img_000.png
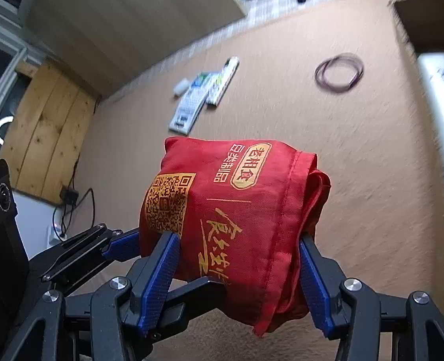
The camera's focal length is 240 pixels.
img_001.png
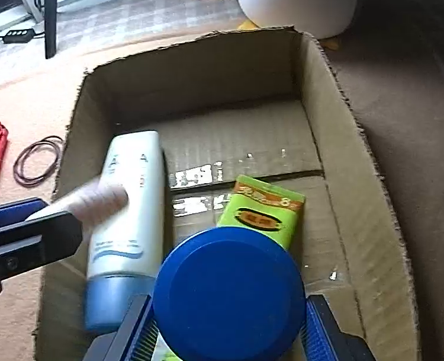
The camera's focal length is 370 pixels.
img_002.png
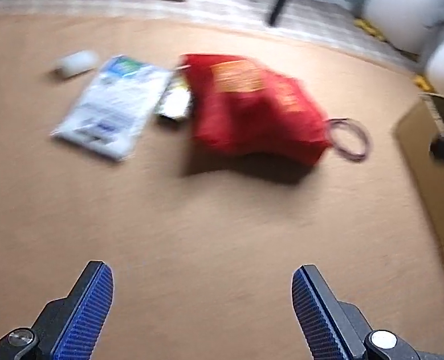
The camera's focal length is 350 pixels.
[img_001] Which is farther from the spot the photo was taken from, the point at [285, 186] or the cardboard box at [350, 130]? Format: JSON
{"result": "point at [285, 186]"}
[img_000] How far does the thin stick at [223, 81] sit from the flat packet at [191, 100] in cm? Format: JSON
{"result_cm": 6.3}
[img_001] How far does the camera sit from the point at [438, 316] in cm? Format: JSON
{"result_cm": 18.2}
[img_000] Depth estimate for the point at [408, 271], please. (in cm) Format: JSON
{"result_cm": 13.7}
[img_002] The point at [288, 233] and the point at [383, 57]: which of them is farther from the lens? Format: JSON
{"result": "point at [383, 57]"}
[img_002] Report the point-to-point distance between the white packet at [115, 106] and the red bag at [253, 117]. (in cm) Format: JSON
{"result_cm": 10.9}
